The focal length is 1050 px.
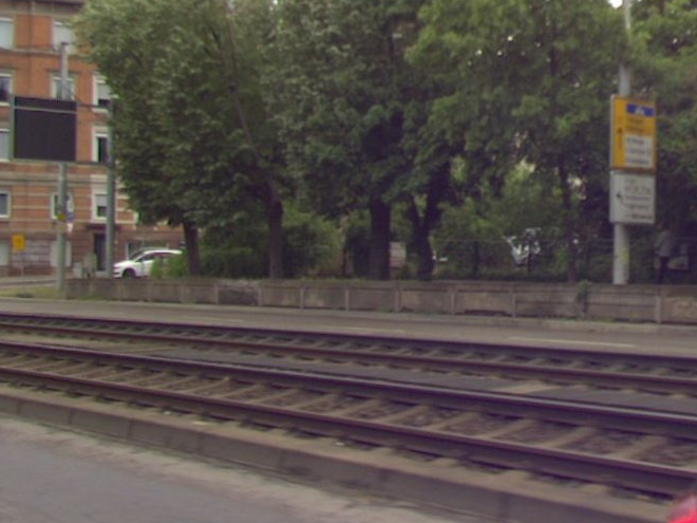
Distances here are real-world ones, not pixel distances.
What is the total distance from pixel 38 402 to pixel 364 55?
21.5 m

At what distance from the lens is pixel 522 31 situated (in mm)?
25929

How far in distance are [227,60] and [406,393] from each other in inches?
1158

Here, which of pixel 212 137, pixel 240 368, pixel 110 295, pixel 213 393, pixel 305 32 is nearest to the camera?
pixel 213 393

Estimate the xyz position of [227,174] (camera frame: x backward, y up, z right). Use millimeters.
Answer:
(-37382, 2878, -3947)

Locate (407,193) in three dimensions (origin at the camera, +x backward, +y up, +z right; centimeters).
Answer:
(-2842, 176, 160)

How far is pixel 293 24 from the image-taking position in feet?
120

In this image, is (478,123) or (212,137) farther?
(212,137)

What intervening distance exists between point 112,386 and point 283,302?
842 inches

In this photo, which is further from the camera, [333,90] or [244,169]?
[244,169]

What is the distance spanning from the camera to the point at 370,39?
29886 mm

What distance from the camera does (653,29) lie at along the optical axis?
27219 millimetres

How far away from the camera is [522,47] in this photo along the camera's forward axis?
2543 centimetres

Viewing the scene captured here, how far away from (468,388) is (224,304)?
24.6 metres

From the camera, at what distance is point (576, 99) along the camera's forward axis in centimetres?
2476

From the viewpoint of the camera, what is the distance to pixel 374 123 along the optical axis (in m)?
27.8

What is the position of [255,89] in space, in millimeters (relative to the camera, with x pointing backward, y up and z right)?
(-38201, 5880, -3138)

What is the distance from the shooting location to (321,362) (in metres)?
12.9

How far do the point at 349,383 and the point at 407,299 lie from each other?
1745cm

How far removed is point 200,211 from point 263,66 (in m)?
5.84

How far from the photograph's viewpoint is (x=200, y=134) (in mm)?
37111

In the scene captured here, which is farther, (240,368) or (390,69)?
(390,69)

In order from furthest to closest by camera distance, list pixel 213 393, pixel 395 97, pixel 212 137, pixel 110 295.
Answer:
1. pixel 110 295
2. pixel 212 137
3. pixel 395 97
4. pixel 213 393
